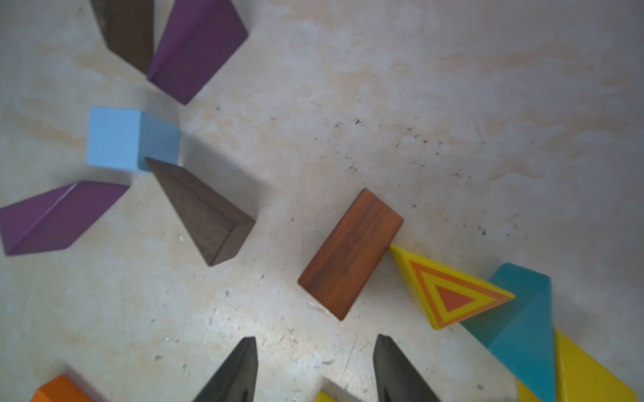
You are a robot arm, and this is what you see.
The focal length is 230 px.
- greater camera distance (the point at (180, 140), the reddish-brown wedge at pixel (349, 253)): the point at (180, 140)
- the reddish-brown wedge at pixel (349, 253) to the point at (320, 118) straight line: 78 millimetres
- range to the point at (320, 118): 138 millimetres
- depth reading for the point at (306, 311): 141 millimetres
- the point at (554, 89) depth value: 123 millimetres
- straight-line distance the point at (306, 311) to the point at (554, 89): 184 millimetres
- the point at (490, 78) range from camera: 127 millimetres
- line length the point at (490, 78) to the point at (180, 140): 190 millimetres
